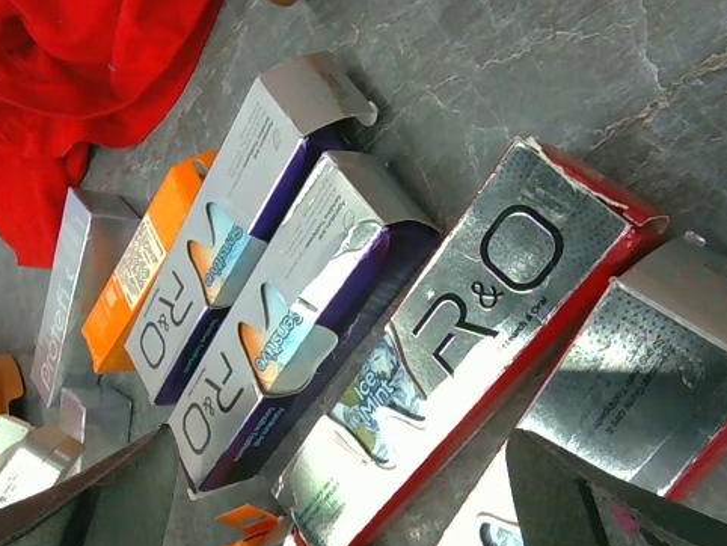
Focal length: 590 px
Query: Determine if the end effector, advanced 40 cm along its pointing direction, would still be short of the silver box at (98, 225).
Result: no
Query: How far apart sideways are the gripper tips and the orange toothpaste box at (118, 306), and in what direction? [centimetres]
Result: 14.8 cm left
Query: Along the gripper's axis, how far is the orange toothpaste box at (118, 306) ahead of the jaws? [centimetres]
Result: 19.7 cm
